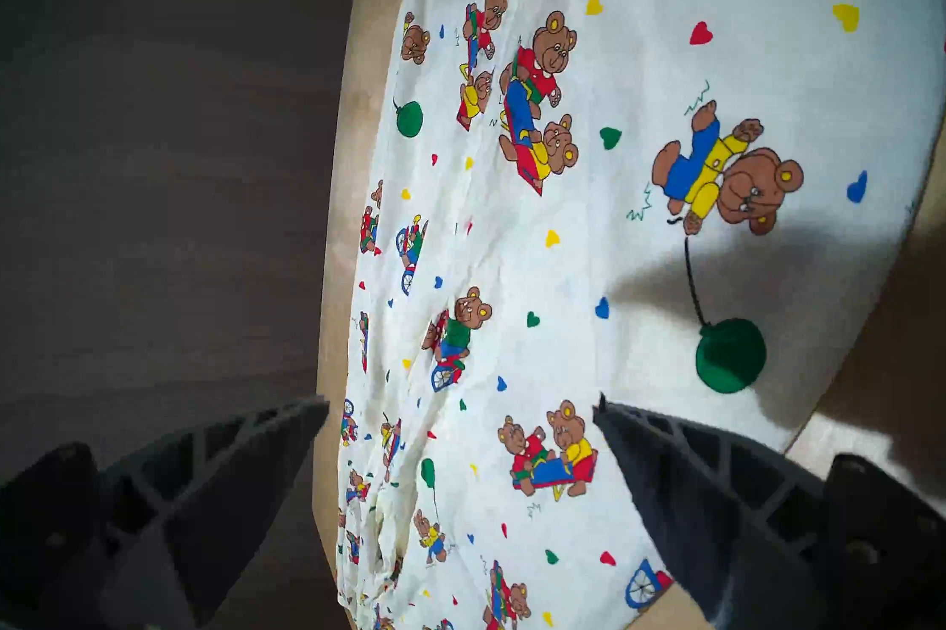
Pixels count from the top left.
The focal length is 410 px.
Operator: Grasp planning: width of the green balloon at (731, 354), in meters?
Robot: 0.024 meters.
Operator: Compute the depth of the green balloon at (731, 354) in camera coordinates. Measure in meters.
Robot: 0.135 meters.
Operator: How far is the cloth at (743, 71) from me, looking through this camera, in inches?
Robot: 4.9 inches.
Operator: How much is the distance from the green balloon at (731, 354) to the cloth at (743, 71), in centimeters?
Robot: 9.7 centimeters.
